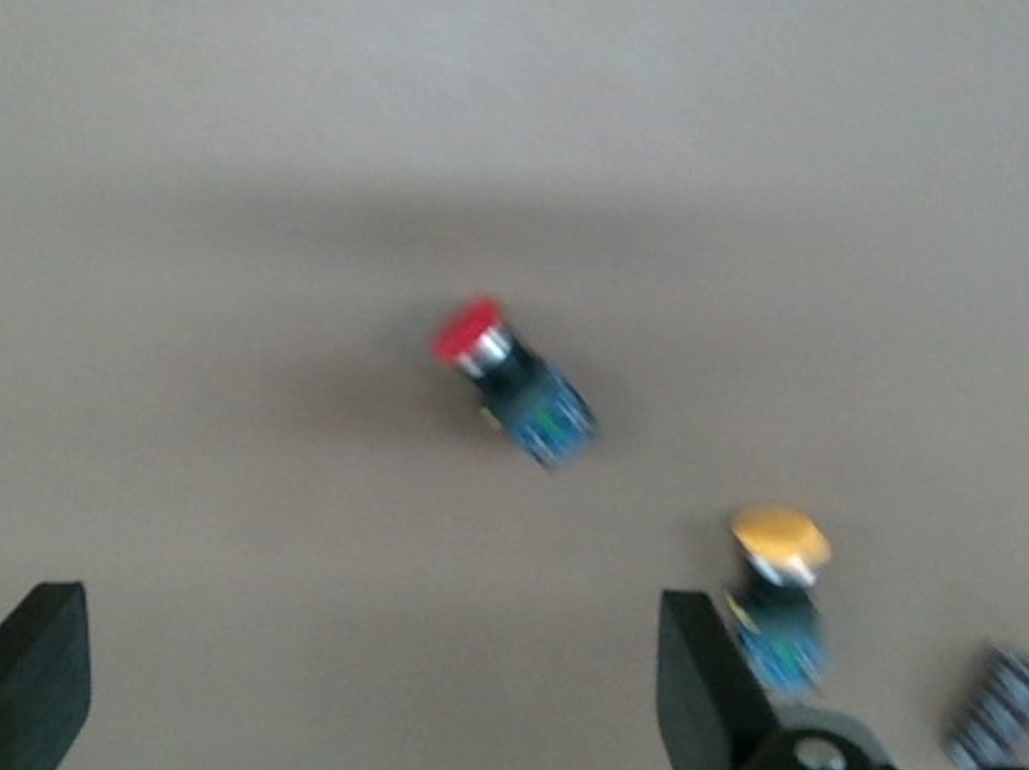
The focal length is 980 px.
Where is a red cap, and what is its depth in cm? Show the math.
Location: (454, 343)
Endpoints: (439, 355), (496, 303)
Apparent size = sqrt((496 - 439)^2 + (355 - 303)^2) = 77 px
Physical size: about 3.6 cm
Depth = focal length * physical size / apparent size = 980 * 3.6 / 77 = 45.8 cm
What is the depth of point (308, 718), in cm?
50.7
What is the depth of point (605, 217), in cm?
46.1
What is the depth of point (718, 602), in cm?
49.2
